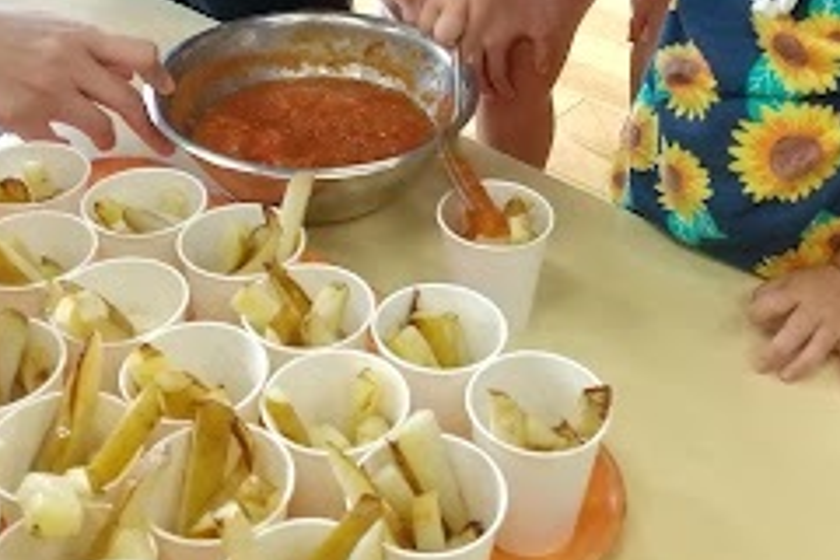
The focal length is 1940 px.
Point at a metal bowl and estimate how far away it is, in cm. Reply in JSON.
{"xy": [313, 57], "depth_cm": 109.3}
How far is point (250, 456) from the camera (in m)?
0.783
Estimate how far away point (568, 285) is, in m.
0.971
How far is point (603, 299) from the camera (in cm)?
96.2
